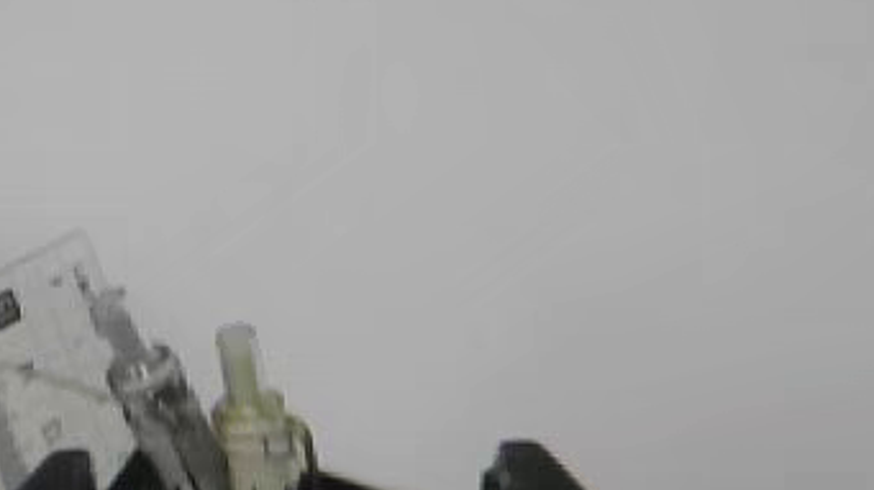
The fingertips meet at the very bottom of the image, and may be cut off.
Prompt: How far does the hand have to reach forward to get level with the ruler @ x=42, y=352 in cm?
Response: 6.1 centimetres

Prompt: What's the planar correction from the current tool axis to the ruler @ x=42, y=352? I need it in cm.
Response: Left by 3.5 centimetres, then down by 2.1 centimetres

